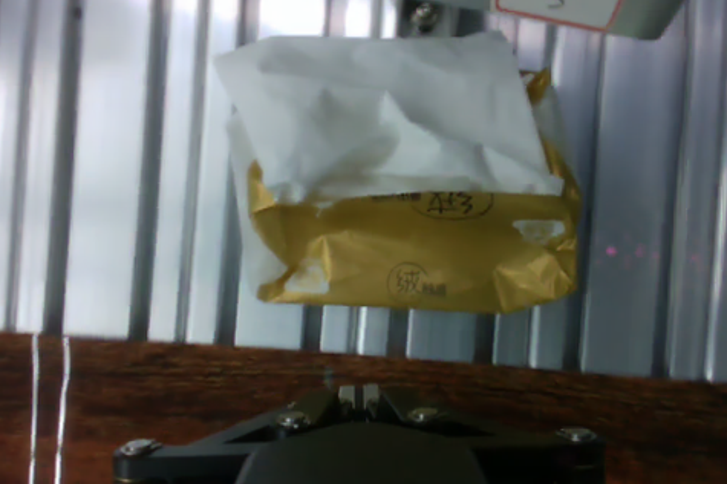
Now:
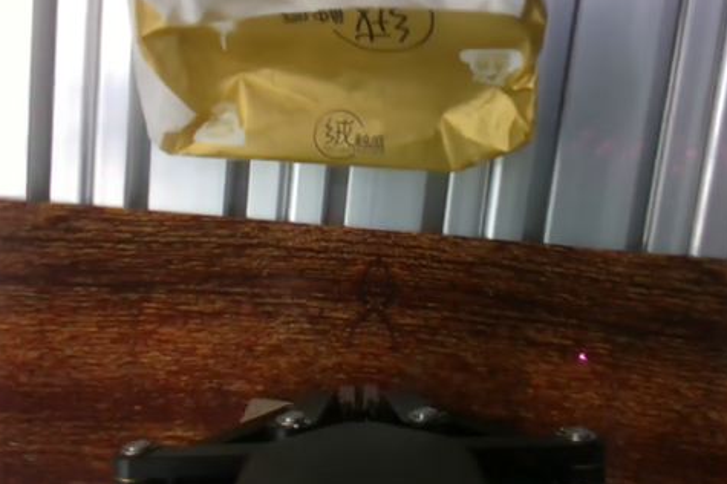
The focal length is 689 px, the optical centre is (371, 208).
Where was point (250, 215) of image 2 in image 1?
[323, 349]
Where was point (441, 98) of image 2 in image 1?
[495, 255]
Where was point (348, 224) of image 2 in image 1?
[409, 357]
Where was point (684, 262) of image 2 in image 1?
[701, 386]
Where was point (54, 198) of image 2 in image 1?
[151, 338]
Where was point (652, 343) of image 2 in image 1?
[679, 460]
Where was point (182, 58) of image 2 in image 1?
[282, 227]
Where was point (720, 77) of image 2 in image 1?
[719, 229]
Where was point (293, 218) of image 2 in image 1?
[361, 352]
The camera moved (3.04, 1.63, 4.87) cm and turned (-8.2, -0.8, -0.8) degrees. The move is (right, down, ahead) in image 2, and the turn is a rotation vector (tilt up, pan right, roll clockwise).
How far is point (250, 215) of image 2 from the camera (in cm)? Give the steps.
In image 1: (323, 349)
Lens distortion: small
With the camera's turn undone = (323, 349) rotated by (8.2, 0.8, 0.8) degrees = (332, 248)
Disparity in x = 332 - 250 = 82 px
Pixels from centre = 332 - 371 = -39 px
Depth = (focal length × move right - pixels from centre × move ahead) / disparity = (689 × 3.04 - (-39) × 4.87) / 82 = (2094.56 - (-189.93)) / 82 = 2284.49 / 82 = 27.9 cm
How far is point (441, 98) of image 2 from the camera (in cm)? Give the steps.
In image 1: (495, 255)
Lens distortion: small
With the camera's turn undone = (495, 255) rotated by (8.2, 0.8, 0.8) degrees = (505, 158)
Disparity in x = 505 - 441 = 64 px
Pixels from centre = 505 - 371 = 134 px
Depth = (focal length × move right - pixels from centre × move ahead) / disparity = (689 × 3.04 - 134 × 4.87) / 64 = (2094.56 - 652.58) / 64 = 1441.98 / 64 = 22.5 cm
